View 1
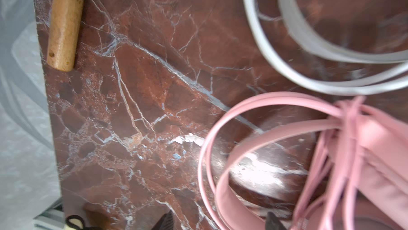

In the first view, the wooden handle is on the left.
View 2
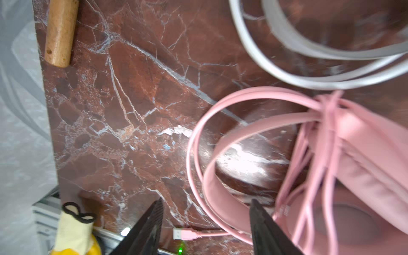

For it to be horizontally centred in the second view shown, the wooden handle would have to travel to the right.
